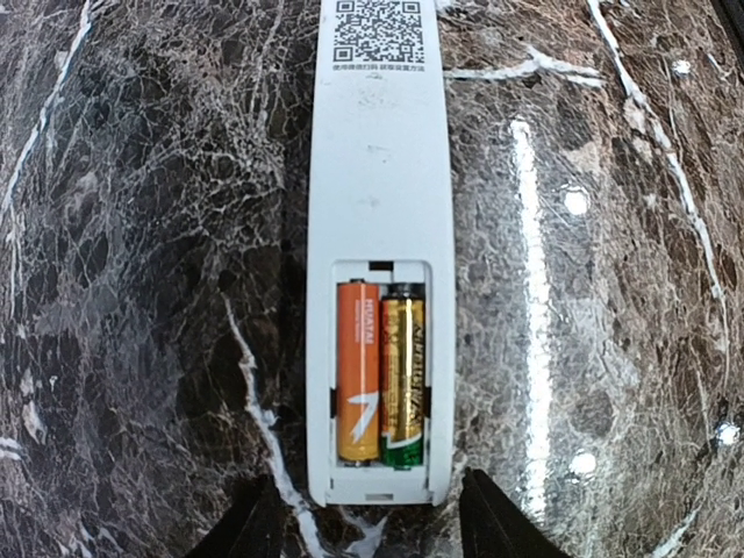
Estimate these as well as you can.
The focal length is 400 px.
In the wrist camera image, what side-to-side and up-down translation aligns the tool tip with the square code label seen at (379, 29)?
right: 0.1 inches / up: 4.4 inches
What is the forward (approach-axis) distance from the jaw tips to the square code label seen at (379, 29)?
2.2 inches
